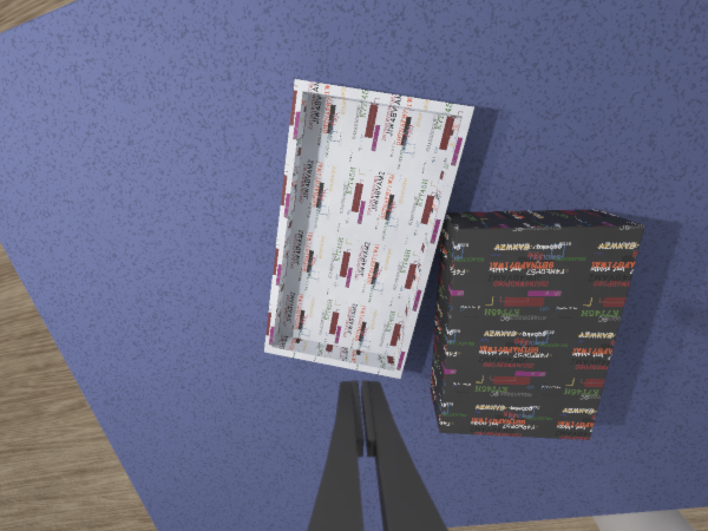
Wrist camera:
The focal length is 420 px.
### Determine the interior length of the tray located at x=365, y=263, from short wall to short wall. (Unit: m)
0.221

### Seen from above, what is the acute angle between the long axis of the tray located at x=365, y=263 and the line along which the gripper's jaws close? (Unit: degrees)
80

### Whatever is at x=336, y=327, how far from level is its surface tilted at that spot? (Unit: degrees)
0

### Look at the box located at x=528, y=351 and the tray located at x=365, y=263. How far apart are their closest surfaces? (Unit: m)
0.004

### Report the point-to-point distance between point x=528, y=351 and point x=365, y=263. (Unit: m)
0.153

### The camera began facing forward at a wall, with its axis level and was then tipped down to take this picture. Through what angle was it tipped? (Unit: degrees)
73

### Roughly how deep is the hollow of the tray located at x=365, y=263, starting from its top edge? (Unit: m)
0.028

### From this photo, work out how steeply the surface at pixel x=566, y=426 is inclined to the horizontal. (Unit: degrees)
0

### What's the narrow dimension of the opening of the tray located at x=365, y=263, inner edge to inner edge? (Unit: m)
0.119

